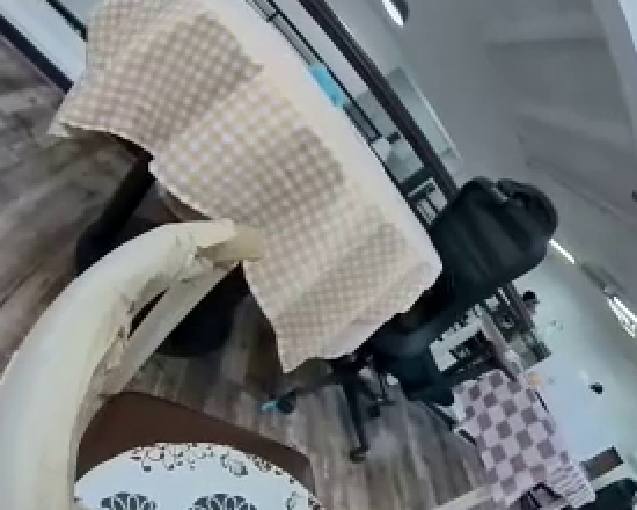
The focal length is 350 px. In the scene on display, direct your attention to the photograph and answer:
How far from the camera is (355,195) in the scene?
53.8 cm

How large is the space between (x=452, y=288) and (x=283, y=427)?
29.11 inches

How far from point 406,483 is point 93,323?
1.709m

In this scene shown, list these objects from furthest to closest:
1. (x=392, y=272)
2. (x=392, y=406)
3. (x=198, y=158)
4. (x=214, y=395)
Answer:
(x=392, y=406) > (x=214, y=395) > (x=392, y=272) > (x=198, y=158)

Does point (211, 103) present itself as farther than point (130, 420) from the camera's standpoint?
Yes

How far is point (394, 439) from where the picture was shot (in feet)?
5.266

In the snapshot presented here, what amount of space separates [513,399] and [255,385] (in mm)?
1129

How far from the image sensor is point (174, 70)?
0.507 m

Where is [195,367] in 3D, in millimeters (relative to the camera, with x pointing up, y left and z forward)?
(-324, 385, 1050)

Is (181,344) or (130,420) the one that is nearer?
(130,420)

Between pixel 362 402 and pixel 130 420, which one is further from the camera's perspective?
pixel 362 402

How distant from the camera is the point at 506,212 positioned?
0.991 metres

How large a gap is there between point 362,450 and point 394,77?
231.97 inches

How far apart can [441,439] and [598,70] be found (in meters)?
3.957

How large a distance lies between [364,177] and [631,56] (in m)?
1.871

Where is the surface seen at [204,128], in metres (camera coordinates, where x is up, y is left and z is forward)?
(0.168, 0.150, 0.484)

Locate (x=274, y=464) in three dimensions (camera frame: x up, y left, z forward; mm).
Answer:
(-302, 79, 467)

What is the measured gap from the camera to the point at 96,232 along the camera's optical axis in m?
1.063

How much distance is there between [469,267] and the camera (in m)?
1.007

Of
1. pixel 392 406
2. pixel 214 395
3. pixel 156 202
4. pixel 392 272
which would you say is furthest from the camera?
pixel 392 406

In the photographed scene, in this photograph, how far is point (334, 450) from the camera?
47.85 inches

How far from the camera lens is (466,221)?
1.138 m

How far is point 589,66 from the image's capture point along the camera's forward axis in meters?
2.993
